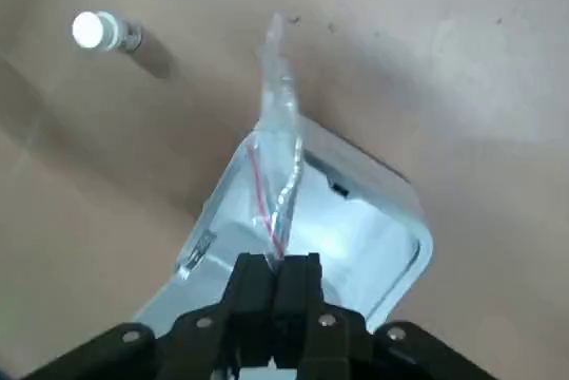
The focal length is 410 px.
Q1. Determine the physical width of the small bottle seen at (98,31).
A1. 35 mm

